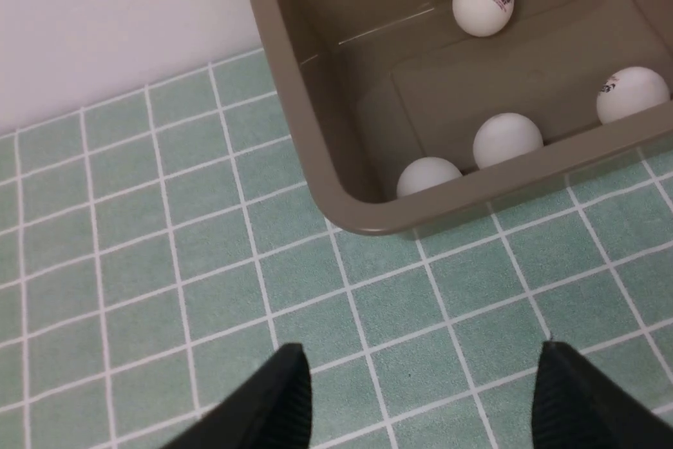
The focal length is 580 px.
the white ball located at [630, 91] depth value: 32.7 cm.
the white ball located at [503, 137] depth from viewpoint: 31.9 cm.
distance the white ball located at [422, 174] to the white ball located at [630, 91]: 12.6 cm.
